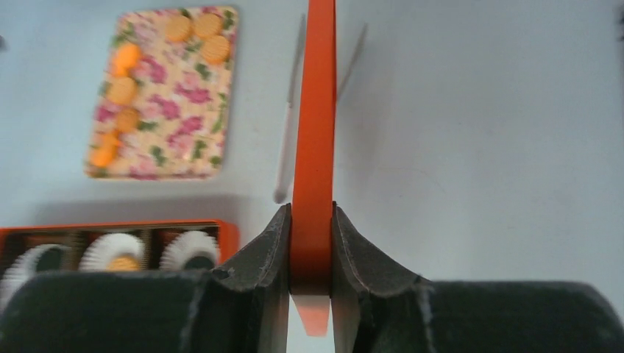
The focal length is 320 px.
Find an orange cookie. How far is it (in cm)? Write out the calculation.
Position in the image: (215, 48)
Opposite edges: (205, 59), (226, 39)
Span in pixels = √((226 - 205)² + (59 - 39)²) = 29 px
Actual span ≈ 4.6 cm
Distance from the camera = focal length × actual span / span in pixels = 320 × 4.6 / 29 = 50.8 cm
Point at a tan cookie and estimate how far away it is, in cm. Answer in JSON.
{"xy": [178, 29], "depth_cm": 51.8}
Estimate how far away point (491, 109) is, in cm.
44.2
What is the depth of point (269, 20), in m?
0.516
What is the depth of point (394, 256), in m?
0.403
